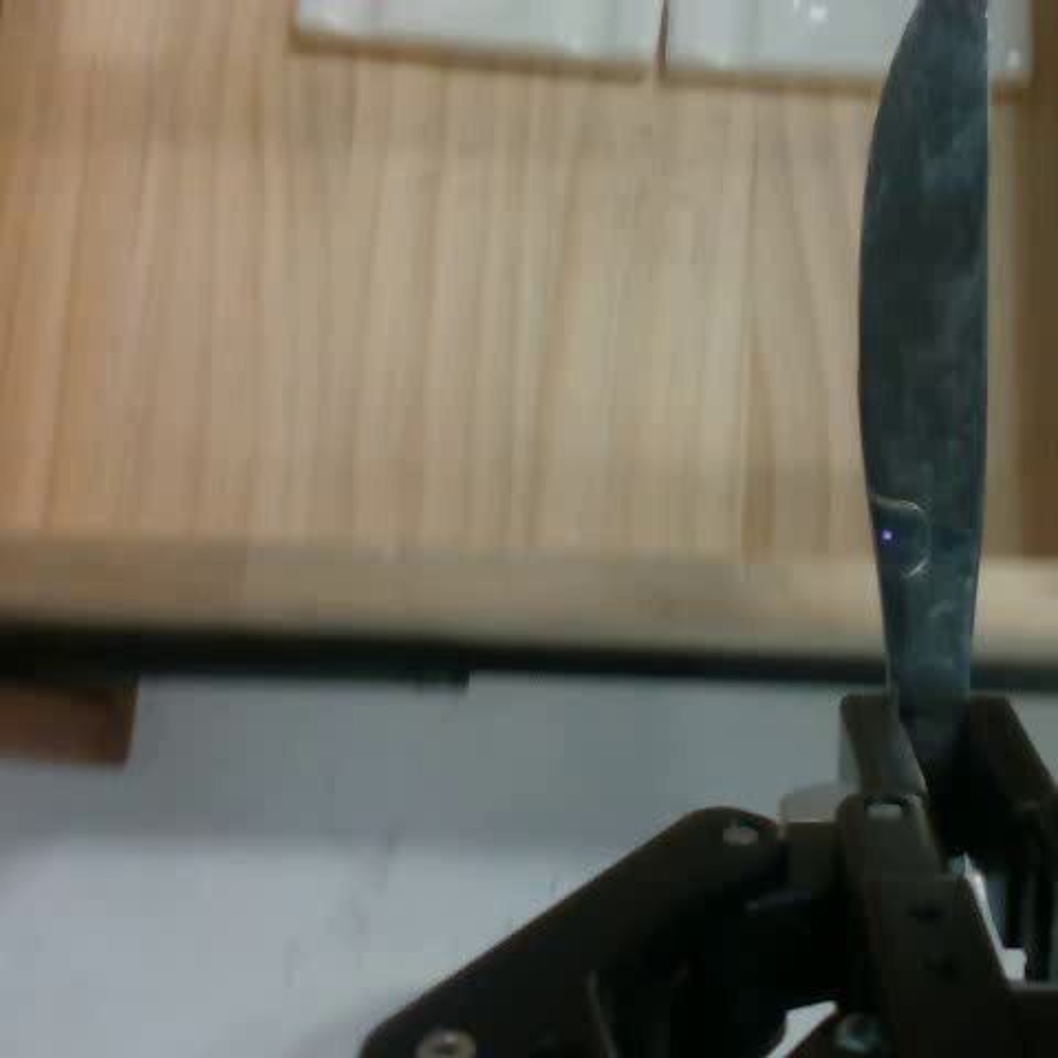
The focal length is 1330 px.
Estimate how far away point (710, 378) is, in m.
0.405
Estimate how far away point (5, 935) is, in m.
0.370
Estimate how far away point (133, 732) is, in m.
0.383
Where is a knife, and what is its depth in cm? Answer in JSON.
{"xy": [926, 395], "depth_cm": 17.0}
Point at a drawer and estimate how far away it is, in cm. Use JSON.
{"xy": [441, 331], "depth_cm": 40.9}
